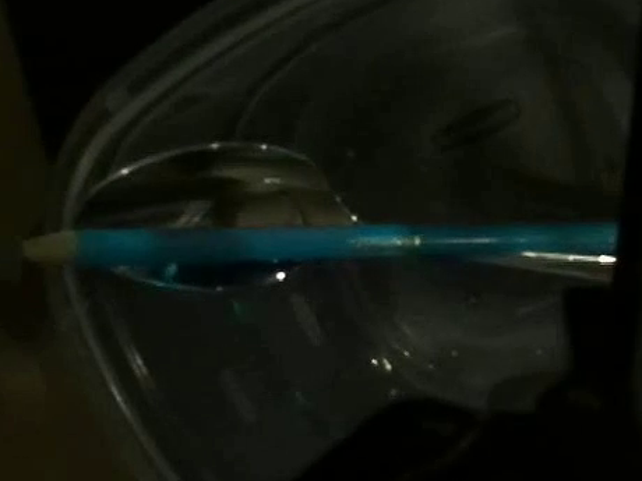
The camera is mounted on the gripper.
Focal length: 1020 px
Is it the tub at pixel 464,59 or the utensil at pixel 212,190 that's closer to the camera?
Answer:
The utensil sits closer.
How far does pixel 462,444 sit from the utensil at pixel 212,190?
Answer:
Roughly 10.6 centimeters in a straight line.
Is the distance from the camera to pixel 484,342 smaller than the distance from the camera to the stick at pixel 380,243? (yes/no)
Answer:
No
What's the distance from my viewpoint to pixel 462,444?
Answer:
Somewhere near 11.6 centimeters.
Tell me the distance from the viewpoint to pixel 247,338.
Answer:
The depth is 25.1 centimeters.
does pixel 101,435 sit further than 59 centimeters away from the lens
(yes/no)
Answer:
No
